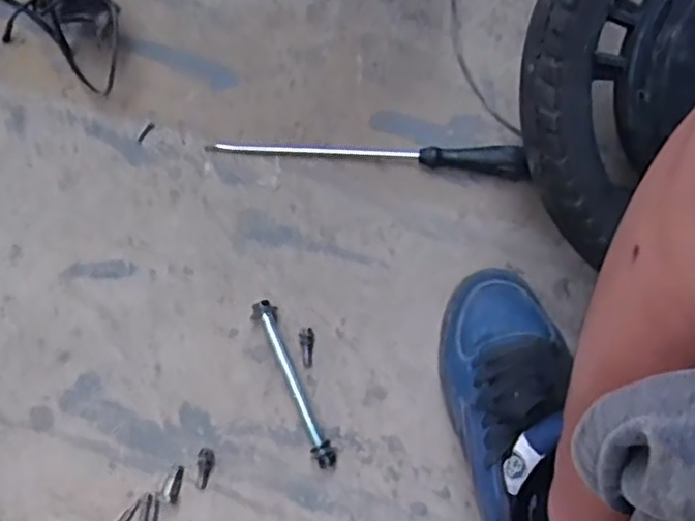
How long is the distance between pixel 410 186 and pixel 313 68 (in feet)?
0.50

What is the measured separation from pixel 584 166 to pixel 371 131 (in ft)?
0.68

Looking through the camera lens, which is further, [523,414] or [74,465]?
[74,465]

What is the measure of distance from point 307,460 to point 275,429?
3.8 cm

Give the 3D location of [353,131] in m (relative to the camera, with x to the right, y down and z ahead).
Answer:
(0.005, -0.119, 0.666)

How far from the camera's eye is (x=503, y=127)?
66.2 cm

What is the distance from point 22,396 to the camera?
2.030 ft

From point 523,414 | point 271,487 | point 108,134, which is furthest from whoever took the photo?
point 108,134

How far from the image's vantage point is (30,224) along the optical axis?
0.65 metres

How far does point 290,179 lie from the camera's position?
660 mm

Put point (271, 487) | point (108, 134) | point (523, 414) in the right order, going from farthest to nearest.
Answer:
point (108, 134)
point (271, 487)
point (523, 414)

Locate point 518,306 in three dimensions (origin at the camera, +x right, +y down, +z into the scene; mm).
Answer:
(139, 37, 583)

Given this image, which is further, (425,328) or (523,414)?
(425,328)

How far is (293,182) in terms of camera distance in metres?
0.66

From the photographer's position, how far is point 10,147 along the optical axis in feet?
2.21

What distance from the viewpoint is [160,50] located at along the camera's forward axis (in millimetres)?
693

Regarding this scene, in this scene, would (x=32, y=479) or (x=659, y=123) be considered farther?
(x=32, y=479)

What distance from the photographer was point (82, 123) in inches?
26.64

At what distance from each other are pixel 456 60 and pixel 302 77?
148mm

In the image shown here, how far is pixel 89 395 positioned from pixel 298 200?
0.25 metres

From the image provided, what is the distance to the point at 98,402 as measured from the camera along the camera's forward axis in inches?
24.25

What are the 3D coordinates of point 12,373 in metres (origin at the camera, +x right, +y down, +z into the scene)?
(-0.290, 0.098, 0.624)

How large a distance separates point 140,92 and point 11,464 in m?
0.35
